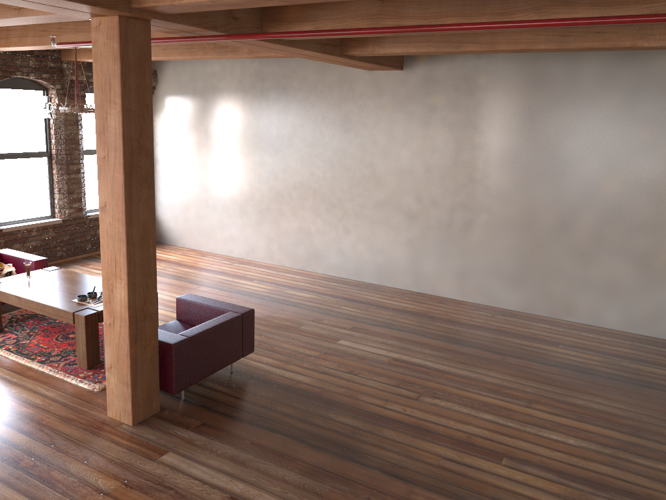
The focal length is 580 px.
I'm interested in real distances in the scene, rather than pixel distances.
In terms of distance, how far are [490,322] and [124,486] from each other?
15.5 feet

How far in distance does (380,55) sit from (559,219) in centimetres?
303

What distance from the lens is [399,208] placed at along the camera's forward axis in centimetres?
822

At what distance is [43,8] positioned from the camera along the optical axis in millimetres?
3800

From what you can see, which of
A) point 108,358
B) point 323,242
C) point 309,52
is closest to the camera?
point 108,358

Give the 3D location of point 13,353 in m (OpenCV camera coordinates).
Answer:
(-3.18, 1.29, 5.74)

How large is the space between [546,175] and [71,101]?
565cm

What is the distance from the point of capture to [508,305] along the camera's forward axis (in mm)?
7633

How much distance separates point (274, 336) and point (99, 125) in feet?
10.4

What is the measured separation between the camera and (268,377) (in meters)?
5.44

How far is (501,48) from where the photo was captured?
5536mm

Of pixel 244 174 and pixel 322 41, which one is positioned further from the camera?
pixel 244 174

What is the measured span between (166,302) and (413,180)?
3706 mm

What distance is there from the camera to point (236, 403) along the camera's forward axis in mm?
4936

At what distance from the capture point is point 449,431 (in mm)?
4620

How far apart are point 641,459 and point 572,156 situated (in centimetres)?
375

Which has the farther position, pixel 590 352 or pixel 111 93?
pixel 590 352

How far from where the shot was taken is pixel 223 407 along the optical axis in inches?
192

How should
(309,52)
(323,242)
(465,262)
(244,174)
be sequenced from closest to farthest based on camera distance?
(309,52)
(465,262)
(323,242)
(244,174)

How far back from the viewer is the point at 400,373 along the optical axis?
5.63 m

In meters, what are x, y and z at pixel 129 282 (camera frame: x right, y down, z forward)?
(-1.53, 0.44, 4.31)

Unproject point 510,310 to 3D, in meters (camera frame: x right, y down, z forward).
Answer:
(2.34, 1.15, 7.59)

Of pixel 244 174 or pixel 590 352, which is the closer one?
pixel 590 352
